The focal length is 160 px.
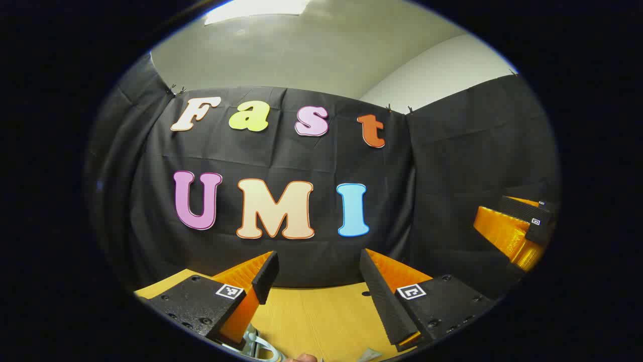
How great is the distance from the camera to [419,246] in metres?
0.718

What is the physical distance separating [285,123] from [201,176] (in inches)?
18.66

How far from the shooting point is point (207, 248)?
560 mm

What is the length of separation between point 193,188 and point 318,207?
1.979 ft

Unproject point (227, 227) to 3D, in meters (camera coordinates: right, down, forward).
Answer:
(-0.408, 0.214, 0.590)

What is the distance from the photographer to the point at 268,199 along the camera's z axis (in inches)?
24.82

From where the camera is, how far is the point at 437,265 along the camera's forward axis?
58.0cm

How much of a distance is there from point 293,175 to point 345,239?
1.298 feet

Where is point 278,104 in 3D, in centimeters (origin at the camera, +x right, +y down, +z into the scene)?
(-20.8, -42.9, 66.1)

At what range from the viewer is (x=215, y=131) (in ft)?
1.983

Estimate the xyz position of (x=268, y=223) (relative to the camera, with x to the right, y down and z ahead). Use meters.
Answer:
(-0.224, 0.188, 0.624)

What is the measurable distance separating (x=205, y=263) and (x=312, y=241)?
576mm

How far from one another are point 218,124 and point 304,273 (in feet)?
2.978

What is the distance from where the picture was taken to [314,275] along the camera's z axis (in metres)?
0.657

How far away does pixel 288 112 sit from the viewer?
686mm

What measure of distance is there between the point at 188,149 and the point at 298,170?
1.924ft

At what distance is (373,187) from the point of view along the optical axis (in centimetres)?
74.2

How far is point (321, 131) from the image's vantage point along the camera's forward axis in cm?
71.0
